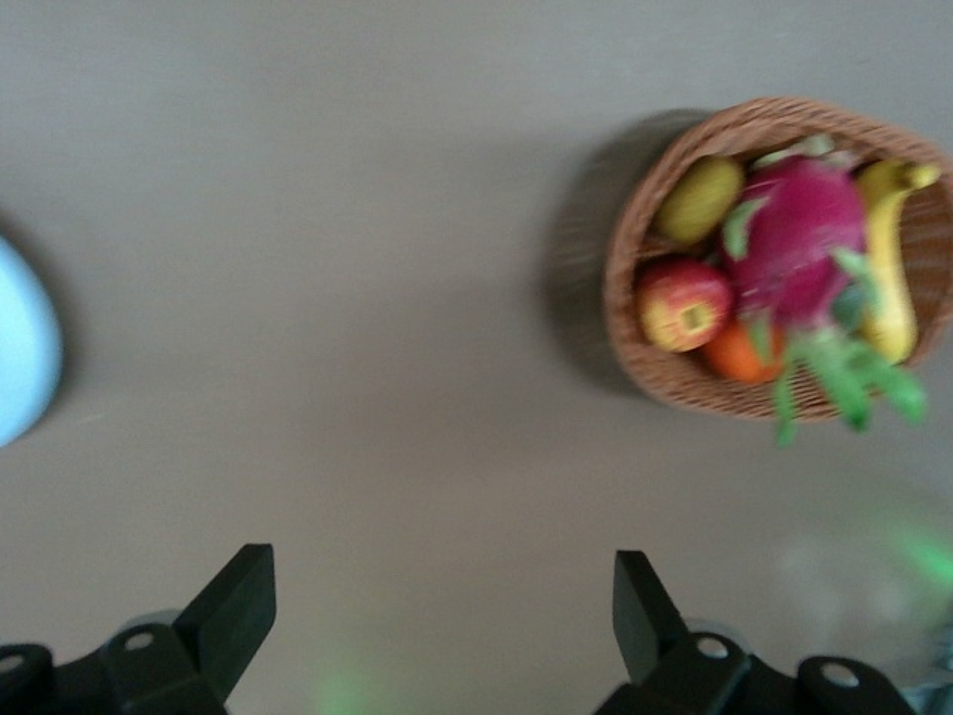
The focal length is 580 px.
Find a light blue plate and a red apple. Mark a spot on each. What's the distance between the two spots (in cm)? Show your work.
Light blue plate: at (32, 343), depth ≈ 38.3 cm
Red apple: at (682, 297), depth ≈ 42.7 cm
Difference across the image ≈ 45.2 cm
Depth difference = 42.7 − 38.3 = 4.4 cm
Total distance = √(difference across the image² + depth difference²) = √(45.2² + 4.4²) = 45.4 cm
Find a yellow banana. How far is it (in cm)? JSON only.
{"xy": [888, 326], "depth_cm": 49.8}
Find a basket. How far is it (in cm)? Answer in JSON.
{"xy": [755, 127], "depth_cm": 40.8}
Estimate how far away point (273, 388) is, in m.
0.455
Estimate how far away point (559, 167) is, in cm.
44.5
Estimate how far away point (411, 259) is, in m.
0.444
